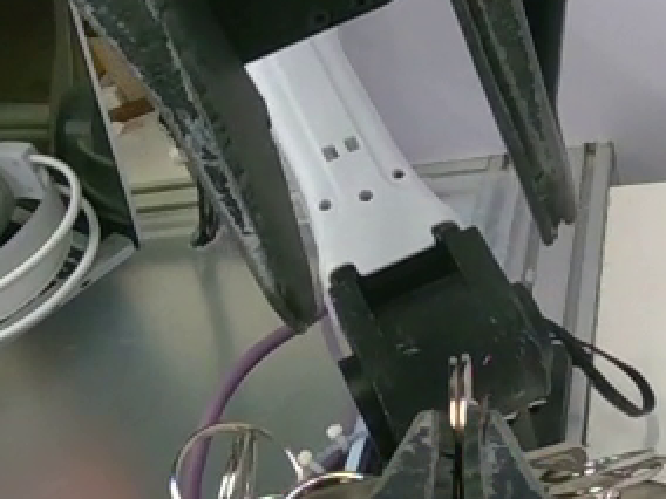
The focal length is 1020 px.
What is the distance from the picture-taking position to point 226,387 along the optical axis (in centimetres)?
59.2

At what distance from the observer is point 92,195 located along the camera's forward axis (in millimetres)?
766

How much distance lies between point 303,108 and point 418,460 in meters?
0.35

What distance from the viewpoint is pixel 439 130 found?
0.75 meters

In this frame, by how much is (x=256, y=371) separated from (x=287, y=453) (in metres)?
0.10

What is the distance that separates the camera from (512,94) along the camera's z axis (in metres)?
0.17

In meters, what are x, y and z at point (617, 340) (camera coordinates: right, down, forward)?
(0.157, 0.050, 0.540)

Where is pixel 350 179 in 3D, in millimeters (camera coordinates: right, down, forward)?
(9, -30, 442)

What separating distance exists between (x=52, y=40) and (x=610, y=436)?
0.51m

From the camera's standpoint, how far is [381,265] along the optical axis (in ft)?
1.38

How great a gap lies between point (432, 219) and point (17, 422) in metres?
0.35

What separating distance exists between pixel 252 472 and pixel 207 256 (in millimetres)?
223

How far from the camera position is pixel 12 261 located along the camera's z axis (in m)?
0.69

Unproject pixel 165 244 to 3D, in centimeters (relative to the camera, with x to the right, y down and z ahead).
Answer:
(-11.9, -0.2, 76.9)

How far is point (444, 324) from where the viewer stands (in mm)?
402

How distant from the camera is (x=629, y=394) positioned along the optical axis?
1.660ft

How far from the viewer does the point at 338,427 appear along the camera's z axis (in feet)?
1.82
